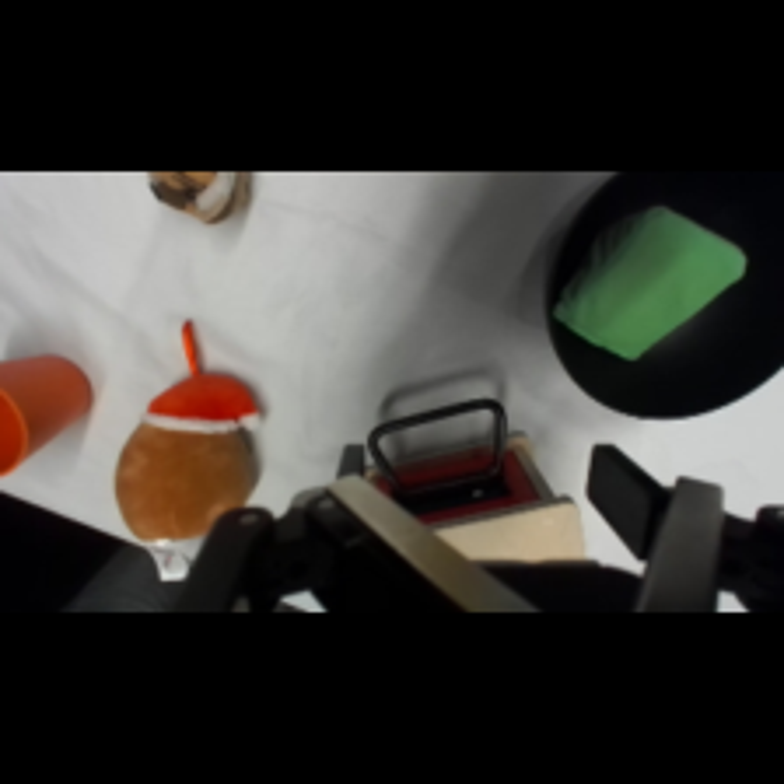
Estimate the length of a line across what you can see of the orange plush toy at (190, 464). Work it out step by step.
True span ≈ 13.4 cm
Edges: (154, 541), (232, 380)
Span in the image = √((232 − 154)² + (541 − 380)²) = 179 px
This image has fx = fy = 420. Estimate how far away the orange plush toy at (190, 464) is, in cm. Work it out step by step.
Depth = focal length × true span ÷ span in the image = 420 × 13.4 ÷ 179 = 31.4 cm
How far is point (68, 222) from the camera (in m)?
0.314
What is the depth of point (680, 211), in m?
0.302
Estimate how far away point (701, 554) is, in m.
0.082
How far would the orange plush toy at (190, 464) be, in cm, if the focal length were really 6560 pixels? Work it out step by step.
Depth = focal length × true span ÷ span in the image = 6560 × 13.4 ÷ 179 = 491.1 cm
